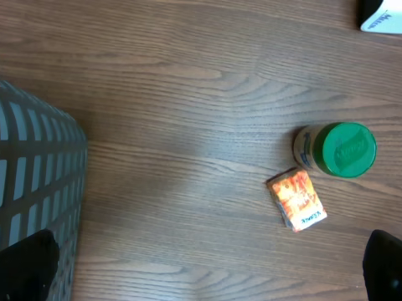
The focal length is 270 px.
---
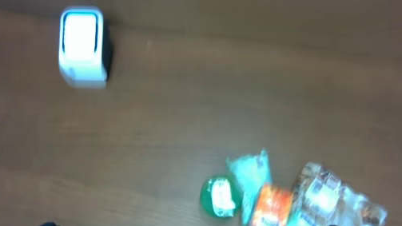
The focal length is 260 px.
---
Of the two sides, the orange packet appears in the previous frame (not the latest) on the right.
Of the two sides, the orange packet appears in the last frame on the right.
